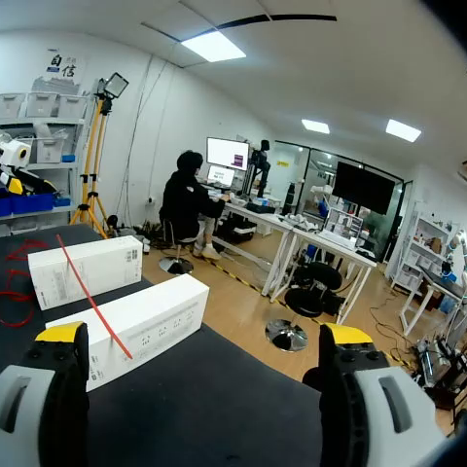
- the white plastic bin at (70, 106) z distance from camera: 122.0 cm.
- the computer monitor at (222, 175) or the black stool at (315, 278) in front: The black stool.
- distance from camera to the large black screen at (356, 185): 149.2 cm.
